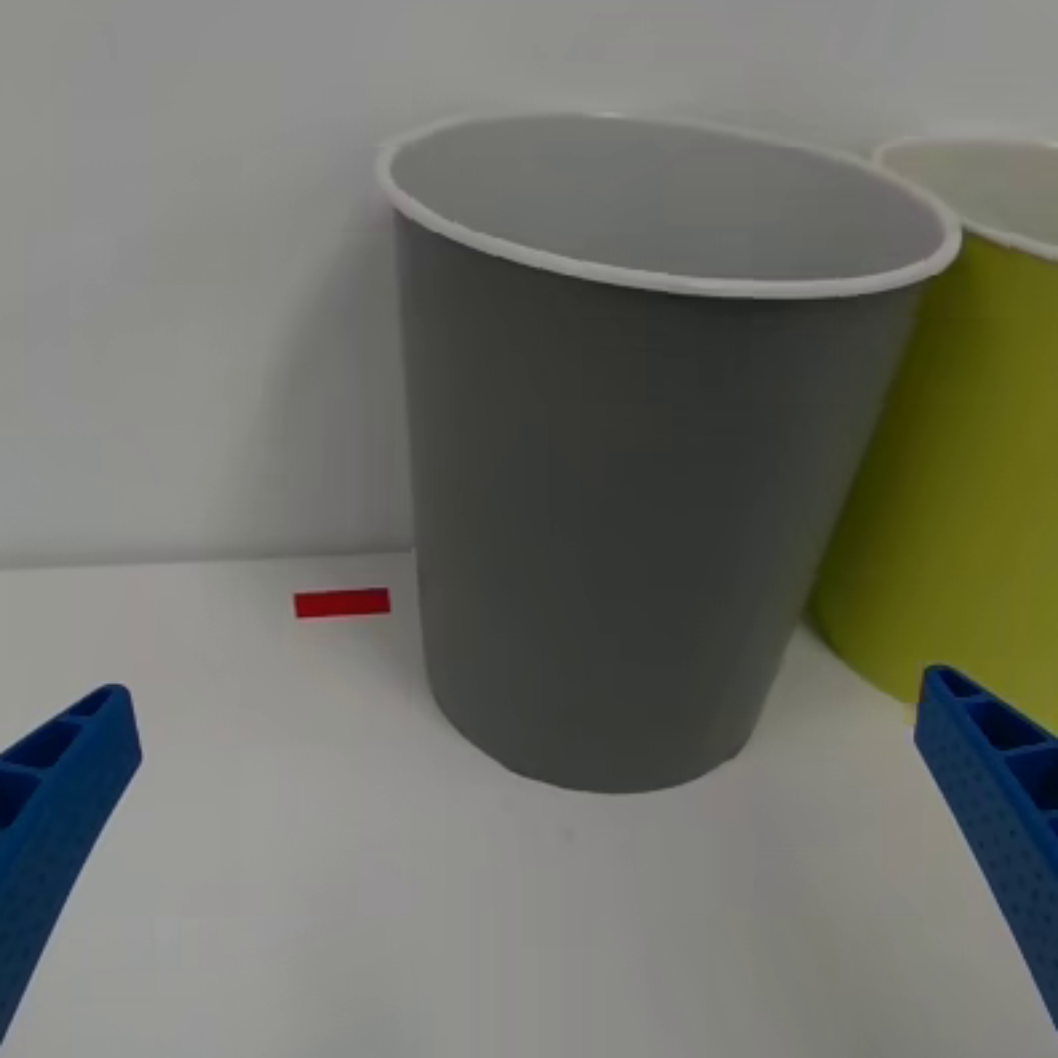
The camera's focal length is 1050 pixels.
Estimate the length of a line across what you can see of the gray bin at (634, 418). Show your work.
Physical size ≈ 28.3 cm
Edges: (669, 124), (669, 784)
Size in the image = 784 − 124 = 660 px
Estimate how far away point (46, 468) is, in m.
0.486
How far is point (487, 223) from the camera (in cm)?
45.4
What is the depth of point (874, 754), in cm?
45.7
